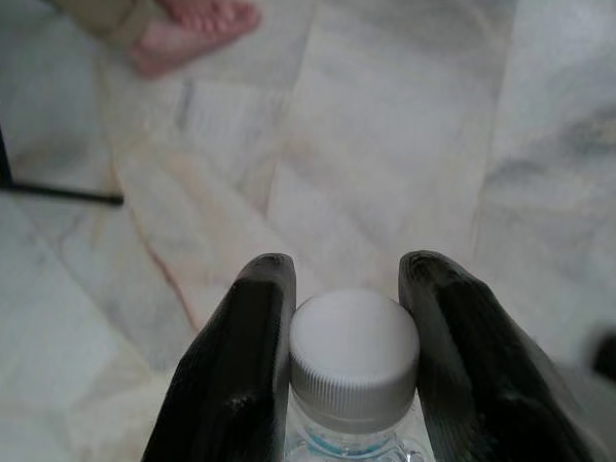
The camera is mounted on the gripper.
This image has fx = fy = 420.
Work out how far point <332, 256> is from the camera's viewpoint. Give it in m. Estimated at 0.654 m.
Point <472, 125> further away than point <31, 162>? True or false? false
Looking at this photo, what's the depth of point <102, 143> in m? 0.819 m.
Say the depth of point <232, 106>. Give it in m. The depth is 0.746 m.
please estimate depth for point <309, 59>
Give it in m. Point <309, 59> sits about 0.724 m away.
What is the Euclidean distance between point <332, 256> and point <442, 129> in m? Somewhere around 0.264 m.
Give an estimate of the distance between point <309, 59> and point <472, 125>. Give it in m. Roughly 0.296 m.
